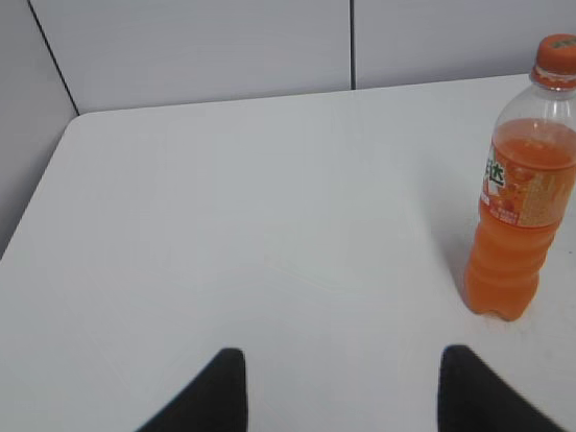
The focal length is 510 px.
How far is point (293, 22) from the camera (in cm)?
68.4
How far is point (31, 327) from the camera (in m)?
0.445
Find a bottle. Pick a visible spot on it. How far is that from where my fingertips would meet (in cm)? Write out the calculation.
Where the fingertips would meet: at (342, 384), depth ≈ 12.0 cm
Bottle: at (524, 199), depth ≈ 34.8 cm
Forward = object depth - fingertip depth = 34.8 - 12.0 = 22.8 cm
Right of the fingertips ≈ 12.8 cm
Down from the fingertips ≈ -5.8 cm
Total distance = sqrt(forward^2 + right^2 + down^2) = sqrt(22.8^2 + 12.8^2 + (-5.8)^2) = 26.8 cm
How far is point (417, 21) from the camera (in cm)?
70.4
